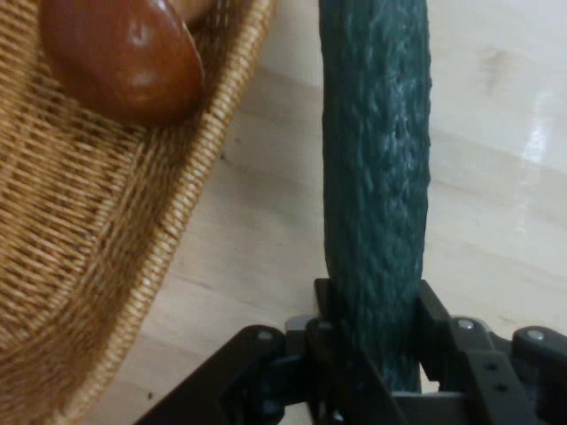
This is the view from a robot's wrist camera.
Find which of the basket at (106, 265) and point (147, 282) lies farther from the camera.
The basket at (106, 265), it's more distant.

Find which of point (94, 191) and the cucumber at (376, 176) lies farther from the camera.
Point (94, 191), it's more distant.

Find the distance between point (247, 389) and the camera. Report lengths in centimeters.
Approximately 12.1 centimeters.

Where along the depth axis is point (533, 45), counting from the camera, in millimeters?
About 264 millimeters.

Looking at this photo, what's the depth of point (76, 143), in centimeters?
Approximately 25.6 centimeters.

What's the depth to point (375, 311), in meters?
0.154 meters.

